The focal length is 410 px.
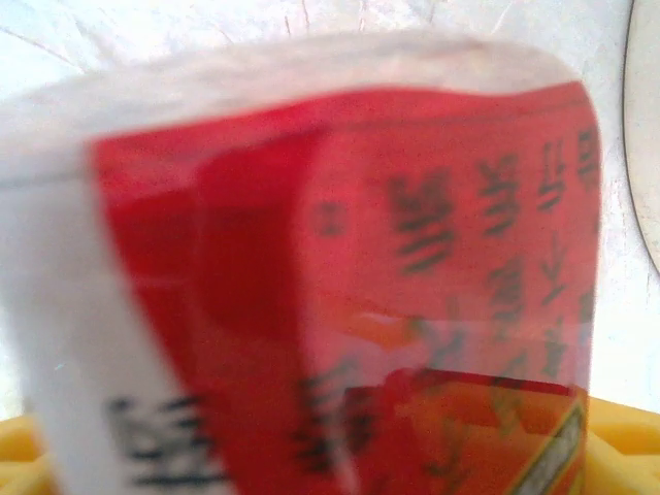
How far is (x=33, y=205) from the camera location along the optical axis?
0.238ft

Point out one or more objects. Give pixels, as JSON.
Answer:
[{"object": "red-labelled bottle", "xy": [340, 289]}]

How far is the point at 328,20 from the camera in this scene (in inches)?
3.61

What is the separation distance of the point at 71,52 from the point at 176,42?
0.019 meters

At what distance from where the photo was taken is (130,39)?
3.06 inches

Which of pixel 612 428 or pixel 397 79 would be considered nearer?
pixel 612 428

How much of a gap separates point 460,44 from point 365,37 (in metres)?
0.029

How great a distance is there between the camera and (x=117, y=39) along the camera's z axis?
7.7 centimetres

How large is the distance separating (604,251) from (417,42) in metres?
0.098

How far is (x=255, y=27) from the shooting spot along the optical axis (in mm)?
86

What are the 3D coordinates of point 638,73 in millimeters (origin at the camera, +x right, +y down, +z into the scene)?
(102, -57, 130)

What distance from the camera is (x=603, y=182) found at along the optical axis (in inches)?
5.28

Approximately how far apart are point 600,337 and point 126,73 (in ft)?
0.550

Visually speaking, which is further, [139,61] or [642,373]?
[642,373]

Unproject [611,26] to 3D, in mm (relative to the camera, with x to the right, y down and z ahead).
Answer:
(89, -69, 125)

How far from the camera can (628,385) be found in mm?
155

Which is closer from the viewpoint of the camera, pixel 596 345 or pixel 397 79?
pixel 397 79

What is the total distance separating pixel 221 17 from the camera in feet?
0.273
